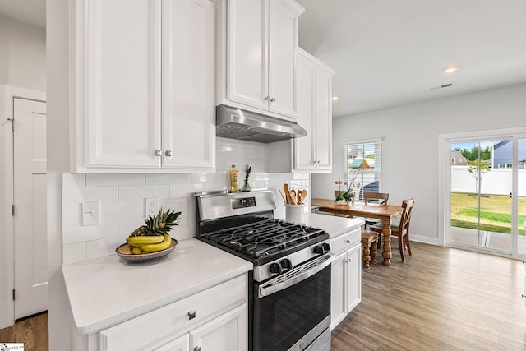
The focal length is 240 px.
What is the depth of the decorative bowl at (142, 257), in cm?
120.8
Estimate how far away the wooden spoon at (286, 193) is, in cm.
226.1
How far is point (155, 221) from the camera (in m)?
1.321
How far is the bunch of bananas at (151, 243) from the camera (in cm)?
122.6
